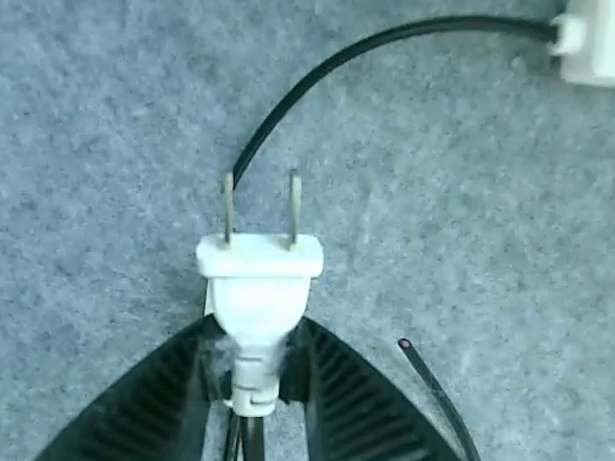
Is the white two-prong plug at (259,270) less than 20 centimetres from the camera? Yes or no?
Yes.
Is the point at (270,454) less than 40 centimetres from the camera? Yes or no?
Yes.
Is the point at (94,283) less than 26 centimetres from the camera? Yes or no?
Yes.
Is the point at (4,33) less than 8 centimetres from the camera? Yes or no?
No.
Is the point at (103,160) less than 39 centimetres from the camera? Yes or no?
Yes.
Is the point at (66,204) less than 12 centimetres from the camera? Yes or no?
No.
